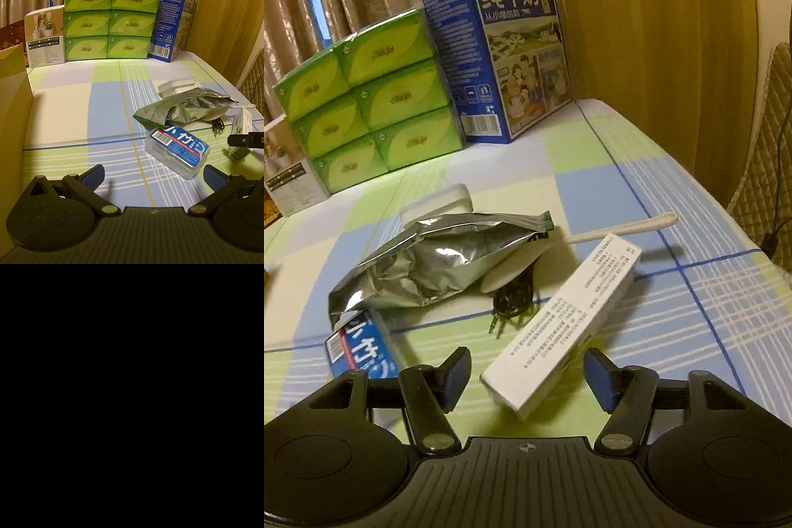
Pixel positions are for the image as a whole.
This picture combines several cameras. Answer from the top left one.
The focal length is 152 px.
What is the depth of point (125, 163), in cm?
19.9
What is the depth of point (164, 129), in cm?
21.6
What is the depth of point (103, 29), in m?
0.344
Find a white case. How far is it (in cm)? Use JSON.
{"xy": [177, 86], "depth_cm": 27.1}
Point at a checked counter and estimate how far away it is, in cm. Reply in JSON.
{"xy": [62, 114], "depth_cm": 23.7}
